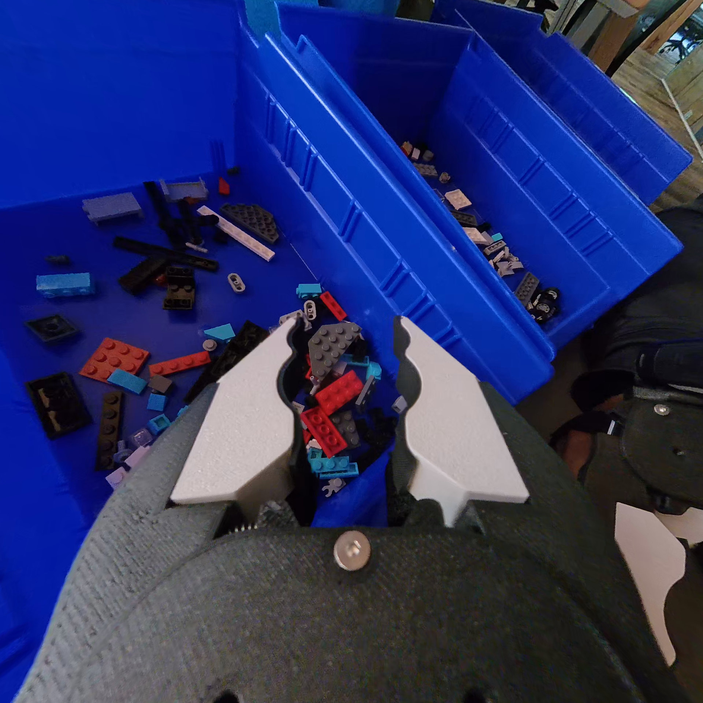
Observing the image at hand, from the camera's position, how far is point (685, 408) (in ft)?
0.487

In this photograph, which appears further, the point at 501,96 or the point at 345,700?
the point at 501,96

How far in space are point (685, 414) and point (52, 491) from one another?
1.000 feet

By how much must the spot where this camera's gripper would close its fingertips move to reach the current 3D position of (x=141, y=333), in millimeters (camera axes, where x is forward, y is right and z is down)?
(29, -129, 5)

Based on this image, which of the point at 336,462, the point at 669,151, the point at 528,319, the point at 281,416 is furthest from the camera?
the point at 669,151

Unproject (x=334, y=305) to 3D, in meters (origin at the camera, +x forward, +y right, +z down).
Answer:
(0.223, -0.013, -0.035)

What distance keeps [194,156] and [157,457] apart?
24.5cm

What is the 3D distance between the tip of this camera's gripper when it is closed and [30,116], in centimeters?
20.7

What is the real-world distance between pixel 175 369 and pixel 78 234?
0.382 feet

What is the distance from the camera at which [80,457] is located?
5.87 inches

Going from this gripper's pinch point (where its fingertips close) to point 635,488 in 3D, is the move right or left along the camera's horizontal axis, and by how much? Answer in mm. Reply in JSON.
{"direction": "right", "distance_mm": 138}

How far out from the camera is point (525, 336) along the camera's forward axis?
13.8 cm

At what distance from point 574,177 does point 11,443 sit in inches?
16.56

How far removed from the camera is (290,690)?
0.037 meters

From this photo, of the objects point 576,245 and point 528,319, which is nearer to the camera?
point 528,319

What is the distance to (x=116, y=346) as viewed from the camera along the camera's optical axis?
17.0 cm

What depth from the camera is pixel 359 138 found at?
0.510 feet

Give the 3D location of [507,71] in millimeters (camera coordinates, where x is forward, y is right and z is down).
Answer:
(273, 144, -258)

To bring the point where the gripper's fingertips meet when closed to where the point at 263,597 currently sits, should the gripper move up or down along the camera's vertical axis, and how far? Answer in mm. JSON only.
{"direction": "down", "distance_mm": 54}

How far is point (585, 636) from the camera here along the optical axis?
41mm

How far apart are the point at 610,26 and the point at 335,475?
5.574 ft

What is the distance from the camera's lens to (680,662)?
204 mm

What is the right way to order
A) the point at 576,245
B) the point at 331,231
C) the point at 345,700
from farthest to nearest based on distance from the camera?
the point at 576,245
the point at 331,231
the point at 345,700

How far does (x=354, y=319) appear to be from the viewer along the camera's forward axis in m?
0.221

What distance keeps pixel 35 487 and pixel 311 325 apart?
16.0cm

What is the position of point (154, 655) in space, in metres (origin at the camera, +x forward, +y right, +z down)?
(0.040, -0.027, 0.041)

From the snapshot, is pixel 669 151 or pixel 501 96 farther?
pixel 669 151
